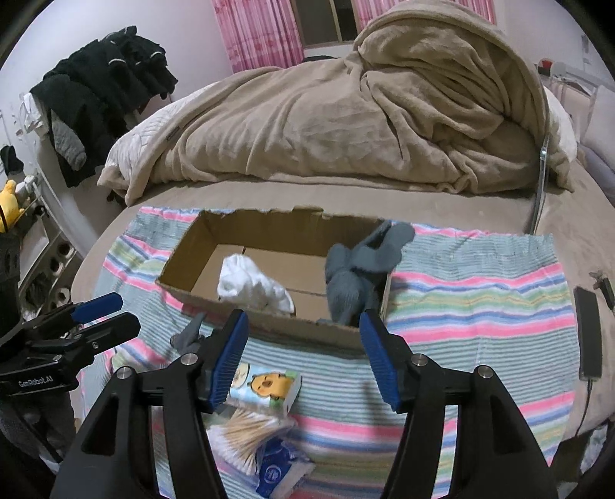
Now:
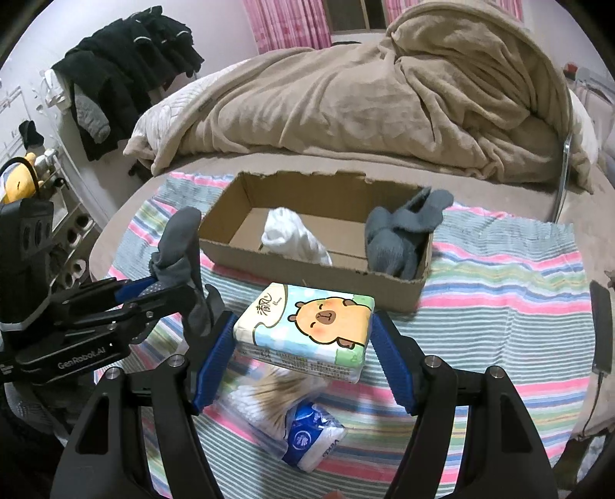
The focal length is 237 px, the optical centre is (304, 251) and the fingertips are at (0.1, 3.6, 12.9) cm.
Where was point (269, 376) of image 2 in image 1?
[236, 417]
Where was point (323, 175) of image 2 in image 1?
[280, 212]
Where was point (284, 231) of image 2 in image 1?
[236, 283]
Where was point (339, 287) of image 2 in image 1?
[297, 332]
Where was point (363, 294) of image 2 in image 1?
[316, 343]
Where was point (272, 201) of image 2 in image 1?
[235, 238]
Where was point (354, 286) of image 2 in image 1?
[308, 333]
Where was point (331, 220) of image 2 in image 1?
[293, 256]
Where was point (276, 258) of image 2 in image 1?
[233, 307]
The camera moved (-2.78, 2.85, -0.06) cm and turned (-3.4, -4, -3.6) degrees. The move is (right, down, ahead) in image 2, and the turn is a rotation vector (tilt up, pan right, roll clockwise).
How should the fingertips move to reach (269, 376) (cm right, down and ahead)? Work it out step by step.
Same point in image 1: (236, 417)
Lens distortion: too large to triangulate
Depth ≈ 18.9 cm
Right of the camera ≈ -3.1 cm
Down from the camera ≈ 11.1 cm
Offset = (right, down, depth) − fingertips = (-3.1, 11.1, 18.9) − (0.1, 3.6, 12.9) = (-3.2, 7.5, 6.0) cm
Between the fingers? no
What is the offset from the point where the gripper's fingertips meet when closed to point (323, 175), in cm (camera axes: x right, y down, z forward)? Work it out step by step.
Same point in image 1: (280, 212)
Lens distortion: small
Without the rotation = (280, 212) rotated by (3.4, 4, 3.6) degrees = (299, 197)
Parallax in x = 299 − 323 = -24 px
Pixels from centre = 299 − 304 = -5 px
Depth = (focal length × move right − pixels from centre × move ahead) ÷ parallax = (237 × (-2.78) − (-5) × (-0.06)) ÷ (-24) = (-658.86 − 0.3) ÷ (-24) = -659.16 ÷ (-24) = 27.5 cm
Right of the camera ≈ 2.3 cm
Down from the camera ≈ -9.2 cm
Offset = (right, down, depth) − fingertips = (2.3, -9.2, 27.5) − (0.1, 3.6, 12.9) = (2.2, -12.8, 14.6) cm
Between the fingers? no
